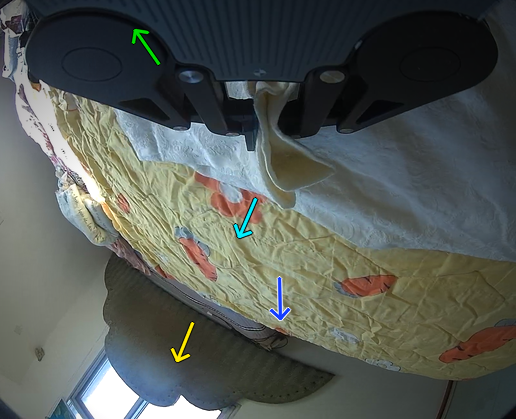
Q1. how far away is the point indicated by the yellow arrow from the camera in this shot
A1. 119.5 centimetres

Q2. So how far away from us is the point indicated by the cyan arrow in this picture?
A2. 33.9 centimetres

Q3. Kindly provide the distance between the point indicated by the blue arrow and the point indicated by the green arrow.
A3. 58.8 centimetres

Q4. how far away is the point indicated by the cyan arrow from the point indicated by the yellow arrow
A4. 136.3 centimetres

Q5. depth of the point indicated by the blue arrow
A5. 52.8 centimetres

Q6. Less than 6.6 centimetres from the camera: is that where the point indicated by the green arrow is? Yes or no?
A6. Yes

